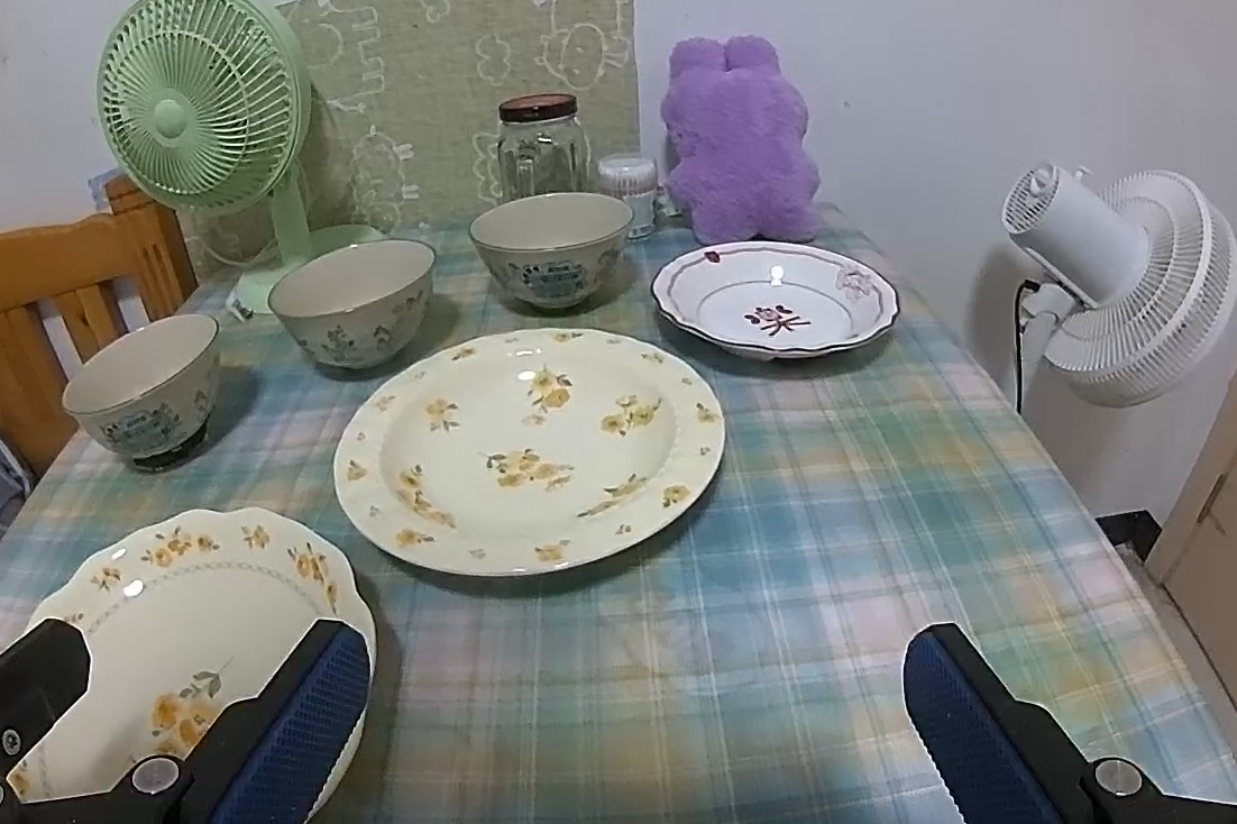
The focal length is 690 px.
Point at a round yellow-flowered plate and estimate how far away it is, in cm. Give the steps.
Location: (527, 447)
Edge pixels: (334, 490), (722, 415)
Span in pixels = sqrt((722 - 334)**2 + (490 - 415)**2) = 395 px
True span ~ 20.6 cm
Distance from the camera = focal length * true span / span in pixels = 690 * 20.6 / 395 = 36.0 cm
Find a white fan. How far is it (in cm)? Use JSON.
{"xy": [1123, 280], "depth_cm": 59.0}
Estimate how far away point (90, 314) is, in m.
0.703
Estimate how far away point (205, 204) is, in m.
0.507
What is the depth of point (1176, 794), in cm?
19.5
